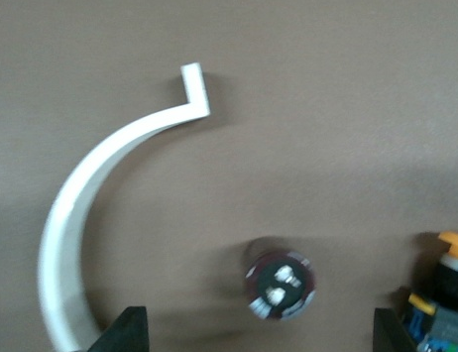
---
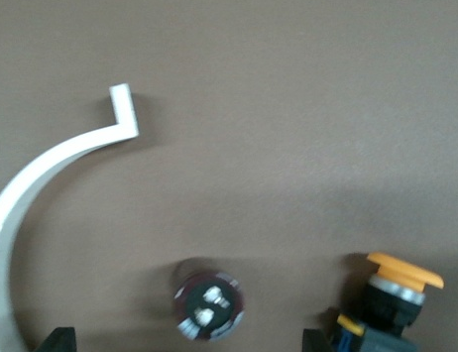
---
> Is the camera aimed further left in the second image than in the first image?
no
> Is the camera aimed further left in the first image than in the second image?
yes
